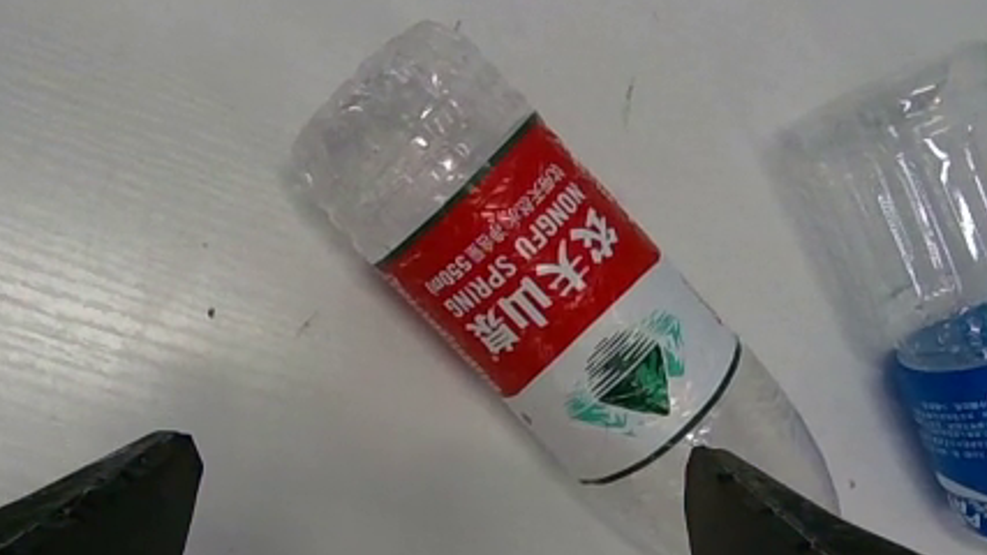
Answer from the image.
To line up with the blue-labelled bottle, should the gripper sidestep left or right? Answer in JSON.
Answer:
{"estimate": "right"}
To get the red-white label over to the blue-labelled bottle, would it have to go right or left in the image? Answer in JSON.
Answer:
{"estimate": "right"}
Would a 20 centimetres forward shift leave the gripper's fingertips short of the blue-labelled bottle? Answer in JSON.
Answer:
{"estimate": false}
